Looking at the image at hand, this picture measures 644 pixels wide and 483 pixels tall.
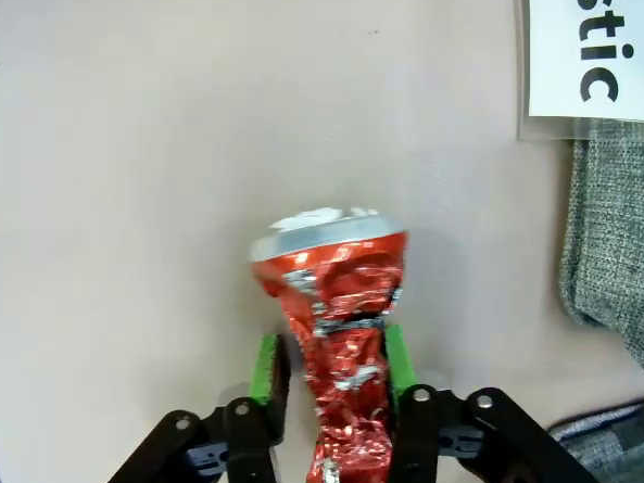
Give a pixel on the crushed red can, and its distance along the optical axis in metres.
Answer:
(338, 274), 0.105 metres

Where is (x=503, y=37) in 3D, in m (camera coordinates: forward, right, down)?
(0.140, 0.077, -0.087)

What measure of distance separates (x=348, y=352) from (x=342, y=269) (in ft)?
0.086

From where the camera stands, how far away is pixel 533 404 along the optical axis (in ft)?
0.546

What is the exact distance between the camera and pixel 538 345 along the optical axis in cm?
16.1

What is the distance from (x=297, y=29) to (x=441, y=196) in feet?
0.282

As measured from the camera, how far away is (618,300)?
0.390 ft

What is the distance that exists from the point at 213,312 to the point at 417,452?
3.86 inches

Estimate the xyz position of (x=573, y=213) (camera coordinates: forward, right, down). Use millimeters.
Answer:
(144, 108, -13)

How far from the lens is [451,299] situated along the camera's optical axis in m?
0.155

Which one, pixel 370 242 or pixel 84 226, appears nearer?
pixel 370 242

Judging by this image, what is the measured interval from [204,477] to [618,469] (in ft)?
0.658

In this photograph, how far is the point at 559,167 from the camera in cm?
14.9

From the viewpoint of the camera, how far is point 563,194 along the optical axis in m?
0.151

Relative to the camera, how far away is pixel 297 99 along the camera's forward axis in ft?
0.461

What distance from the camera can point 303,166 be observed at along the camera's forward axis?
5.69 inches

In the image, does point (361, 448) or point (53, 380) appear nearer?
point (361, 448)
